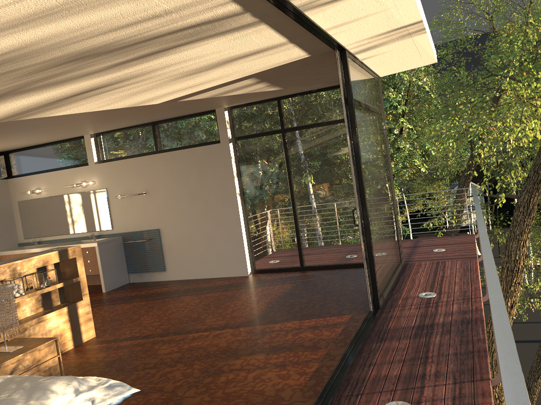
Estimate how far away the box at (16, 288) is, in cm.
419.1
